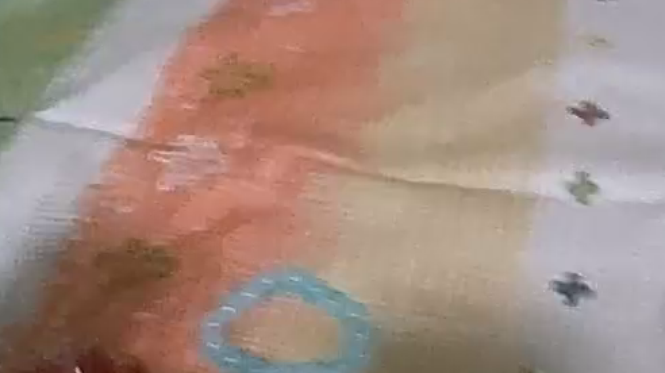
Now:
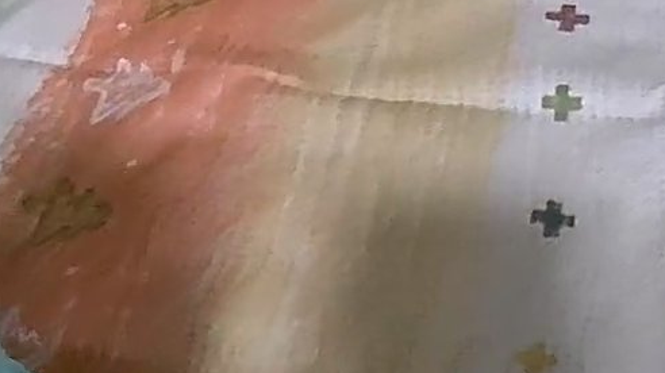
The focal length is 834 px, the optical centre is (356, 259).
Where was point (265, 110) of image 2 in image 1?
[318, 186]
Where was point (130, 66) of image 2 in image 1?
[194, 141]
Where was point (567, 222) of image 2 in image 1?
[585, 292]
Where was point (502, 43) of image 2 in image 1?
[530, 134]
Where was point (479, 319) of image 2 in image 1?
[506, 372]
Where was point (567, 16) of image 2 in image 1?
[588, 112]
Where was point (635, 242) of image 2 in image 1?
[645, 309]
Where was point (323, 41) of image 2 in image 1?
[371, 127]
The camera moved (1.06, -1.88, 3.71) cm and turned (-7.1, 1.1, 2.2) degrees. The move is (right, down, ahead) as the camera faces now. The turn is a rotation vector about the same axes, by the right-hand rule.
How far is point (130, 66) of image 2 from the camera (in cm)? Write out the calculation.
Same point in image 1: (194, 141)
Lens distortion: too large to triangulate
Depth by eye ≈ 36.2 cm
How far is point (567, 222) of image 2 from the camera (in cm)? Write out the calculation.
Same point in image 1: (585, 292)
Lens distortion: too large to triangulate
Depth by eye ≈ 29.8 cm
